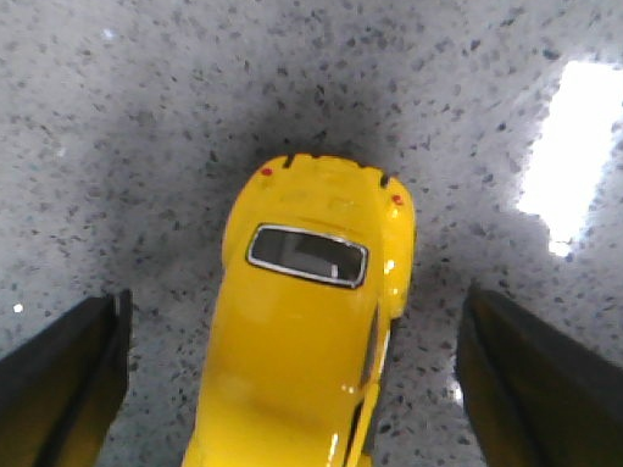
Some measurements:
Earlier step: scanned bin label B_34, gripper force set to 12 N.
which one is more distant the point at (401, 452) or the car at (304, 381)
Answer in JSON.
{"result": "point at (401, 452)"}
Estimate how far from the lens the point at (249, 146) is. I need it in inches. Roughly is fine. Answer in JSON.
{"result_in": 6}
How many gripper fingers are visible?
Two
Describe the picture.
A yellow toy car sits on a speckled grey surface between the dark, blurry fingers of a gripper.
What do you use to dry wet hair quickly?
A hair dryer
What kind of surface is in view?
A speckled grey surface
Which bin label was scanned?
The scanned bin label was B_34.
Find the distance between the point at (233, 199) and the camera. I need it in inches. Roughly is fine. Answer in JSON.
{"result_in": 6}
